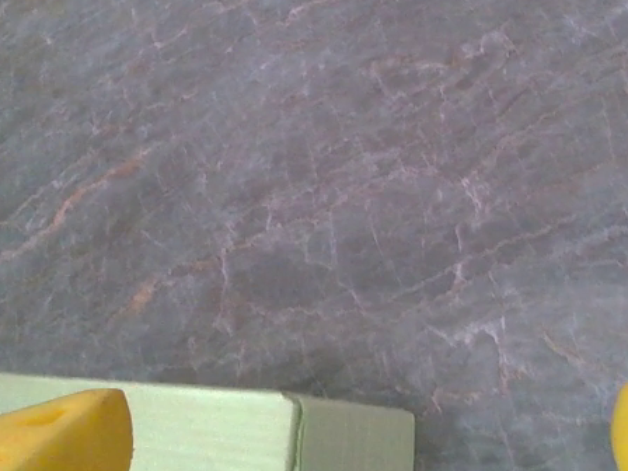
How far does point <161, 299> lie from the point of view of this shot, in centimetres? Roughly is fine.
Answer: 34 cm
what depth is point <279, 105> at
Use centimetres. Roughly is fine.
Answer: 34 cm
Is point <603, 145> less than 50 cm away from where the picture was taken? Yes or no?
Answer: Yes
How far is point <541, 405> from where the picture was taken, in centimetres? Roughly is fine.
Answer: 22 cm
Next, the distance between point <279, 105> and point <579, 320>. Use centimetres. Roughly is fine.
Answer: 22 cm
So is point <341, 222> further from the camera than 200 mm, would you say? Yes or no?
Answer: Yes
